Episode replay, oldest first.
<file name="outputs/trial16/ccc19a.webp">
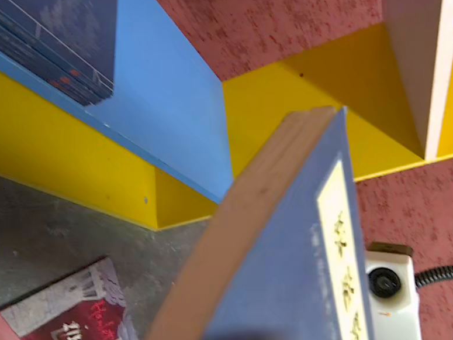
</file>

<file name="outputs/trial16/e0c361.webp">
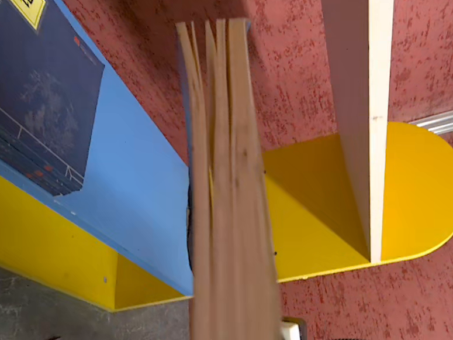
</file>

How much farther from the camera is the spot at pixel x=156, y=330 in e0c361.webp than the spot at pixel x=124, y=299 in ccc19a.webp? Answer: 22.3 cm
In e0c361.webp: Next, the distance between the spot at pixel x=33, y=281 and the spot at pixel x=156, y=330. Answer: 32.7 cm
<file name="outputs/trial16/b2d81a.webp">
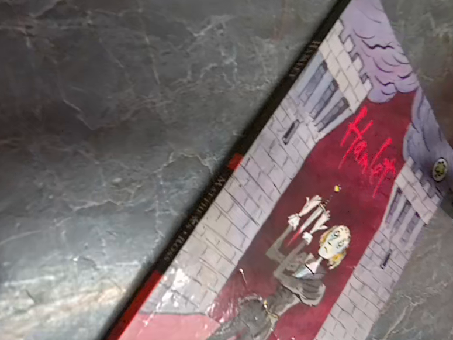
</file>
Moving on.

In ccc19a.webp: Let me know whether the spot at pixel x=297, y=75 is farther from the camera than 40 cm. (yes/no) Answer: Yes
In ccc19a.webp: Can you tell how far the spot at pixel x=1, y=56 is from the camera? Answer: 24.1 cm
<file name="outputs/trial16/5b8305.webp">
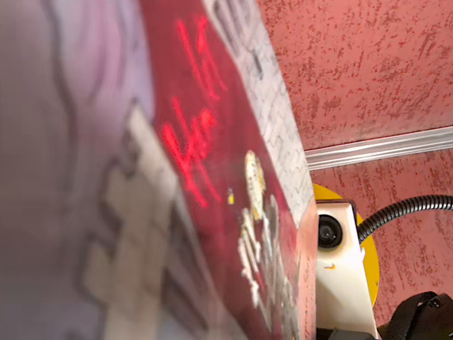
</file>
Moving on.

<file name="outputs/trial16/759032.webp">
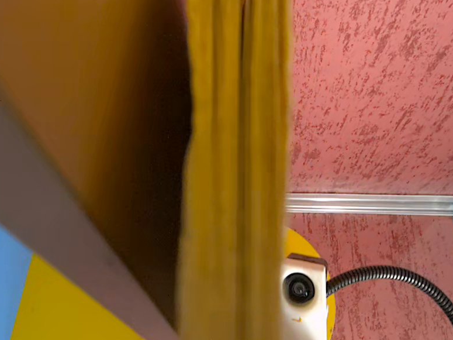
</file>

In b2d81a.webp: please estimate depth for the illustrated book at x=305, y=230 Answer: 18.9 cm
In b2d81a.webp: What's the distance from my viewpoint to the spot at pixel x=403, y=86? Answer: 21.1 cm
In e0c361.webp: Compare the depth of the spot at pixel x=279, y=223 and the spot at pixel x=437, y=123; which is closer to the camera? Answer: The spot at pixel x=279, y=223
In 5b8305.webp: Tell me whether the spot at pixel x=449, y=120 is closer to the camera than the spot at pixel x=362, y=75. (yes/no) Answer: No
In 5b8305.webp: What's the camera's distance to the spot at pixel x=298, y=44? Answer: 57.7 cm
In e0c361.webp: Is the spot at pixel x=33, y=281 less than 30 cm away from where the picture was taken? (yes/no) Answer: No
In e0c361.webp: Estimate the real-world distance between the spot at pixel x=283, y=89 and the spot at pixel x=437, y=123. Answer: 41.9 cm
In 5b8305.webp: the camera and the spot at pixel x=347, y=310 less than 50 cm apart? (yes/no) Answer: Yes
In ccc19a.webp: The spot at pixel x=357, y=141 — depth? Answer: 52.2 cm
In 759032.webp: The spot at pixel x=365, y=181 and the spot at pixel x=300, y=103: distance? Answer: 32.3 cm
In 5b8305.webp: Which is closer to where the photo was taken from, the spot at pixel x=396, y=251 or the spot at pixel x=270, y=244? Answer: The spot at pixel x=270, y=244
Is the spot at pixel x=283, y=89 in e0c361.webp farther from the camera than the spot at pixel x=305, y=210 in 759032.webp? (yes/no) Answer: No
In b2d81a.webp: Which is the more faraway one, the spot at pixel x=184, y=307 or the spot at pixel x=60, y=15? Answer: The spot at pixel x=184, y=307
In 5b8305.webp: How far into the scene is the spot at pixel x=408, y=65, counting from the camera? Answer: 64.8 cm
